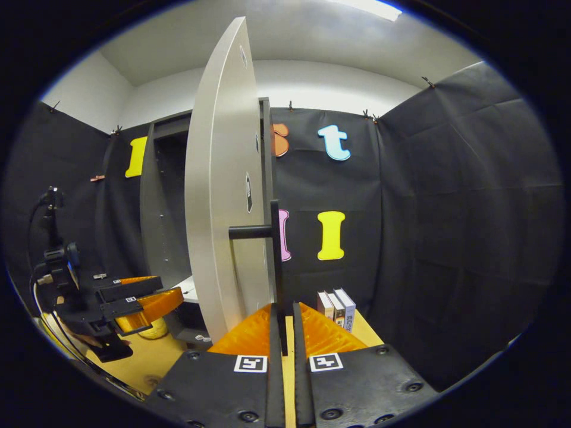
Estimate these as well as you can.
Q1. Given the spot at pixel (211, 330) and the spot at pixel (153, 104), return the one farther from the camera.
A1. The farther one is the spot at pixel (153, 104).

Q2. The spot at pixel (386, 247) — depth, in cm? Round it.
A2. Depth: 95 cm.

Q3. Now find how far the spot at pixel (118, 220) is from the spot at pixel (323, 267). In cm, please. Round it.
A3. It comes to 121 cm.

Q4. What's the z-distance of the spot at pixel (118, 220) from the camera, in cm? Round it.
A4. 79 cm from the camera.

